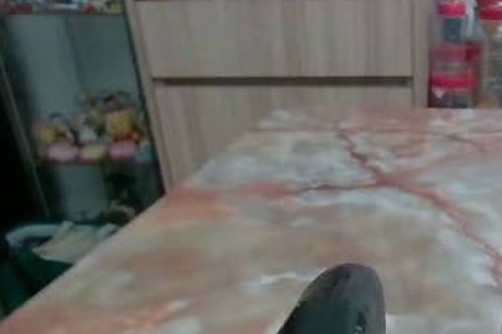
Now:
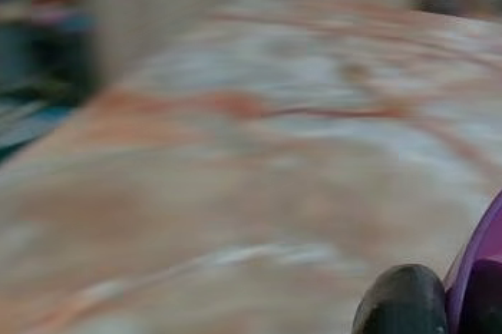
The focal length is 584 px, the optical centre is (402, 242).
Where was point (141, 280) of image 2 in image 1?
[202, 297]
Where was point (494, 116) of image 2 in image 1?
[468, 177]
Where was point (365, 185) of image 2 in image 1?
[361, 231]
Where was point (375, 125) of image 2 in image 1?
[372, 192]
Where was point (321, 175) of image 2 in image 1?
[329, 227]
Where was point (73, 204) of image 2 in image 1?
[155, 259]
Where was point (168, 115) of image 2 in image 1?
[218, 200]
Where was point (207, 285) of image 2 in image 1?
[246, 297]
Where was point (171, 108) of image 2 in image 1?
[220, 195]
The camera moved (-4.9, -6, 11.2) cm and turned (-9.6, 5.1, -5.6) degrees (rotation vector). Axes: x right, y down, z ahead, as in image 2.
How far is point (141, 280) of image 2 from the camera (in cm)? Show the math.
In image 1: (202, 297)
Lens distortion: small
Corrected for the turn = (202, 297) rotated by (9.6, -5.1, 5.6) degrees = (142, 176)
Disparity in y = 176 − 280 = -104 px
Pixels from centre = 176 − 242 = -66 px
Depth = (focal length × move down − pixels from centre × move ahead) ÷ disparity = (584 × (-6) − (-66) × 11.2) ÷ (-104) = (-3504 − (-739.2)) ÷ (-104) = -2764.8 ÷ (-104) = 26.6 cm
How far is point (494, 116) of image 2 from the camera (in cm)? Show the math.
In image 1: (468, 177)
Lens distortion: small
Corrected for the turn = (468, 177) rotated by (9.6, -5.1, 5.6) degrees = (428, 80)
Disparity in x = 428 − 494 = -66 px
Pixels from centre = 428 − 402 = 26 px
Depth = (focal length × move right − pixels from centre × move ahead) ÷ disparity = (584 × (-4.9) − 26 × 11.2) ÷ (-66) = (-2861.6 − 291.2) ÷ (-66) = -3152.8 ÷ (-66) = 47.8 cm
